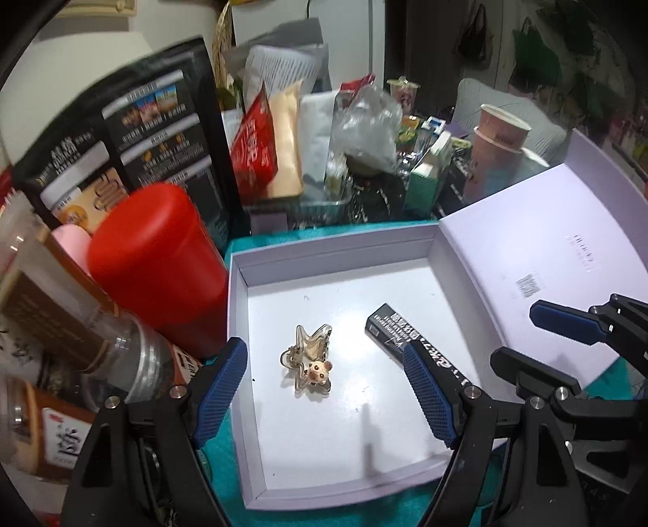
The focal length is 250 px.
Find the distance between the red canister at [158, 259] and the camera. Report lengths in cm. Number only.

13

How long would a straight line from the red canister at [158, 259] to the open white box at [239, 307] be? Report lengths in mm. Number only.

101

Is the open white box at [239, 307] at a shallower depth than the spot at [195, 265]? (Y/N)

N

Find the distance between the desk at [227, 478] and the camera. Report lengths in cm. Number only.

15

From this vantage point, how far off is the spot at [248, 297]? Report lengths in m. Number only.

0.26

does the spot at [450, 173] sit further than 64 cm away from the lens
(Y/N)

N

